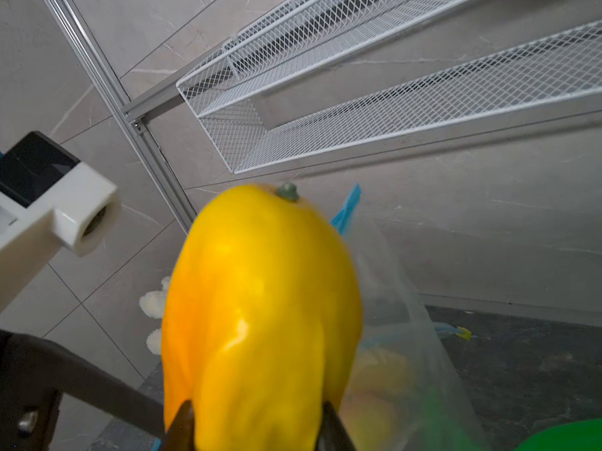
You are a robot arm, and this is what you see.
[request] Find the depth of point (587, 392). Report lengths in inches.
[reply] Estimated at 15 inches.
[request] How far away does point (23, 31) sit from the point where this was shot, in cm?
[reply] That's 54 centimetres.
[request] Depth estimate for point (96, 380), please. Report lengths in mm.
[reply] 119 millimetres.
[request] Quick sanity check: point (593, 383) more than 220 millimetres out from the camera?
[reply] yes
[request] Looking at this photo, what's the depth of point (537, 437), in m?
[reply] It's roughly 0.27 metres from the lens.
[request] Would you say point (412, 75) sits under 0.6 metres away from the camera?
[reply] yes
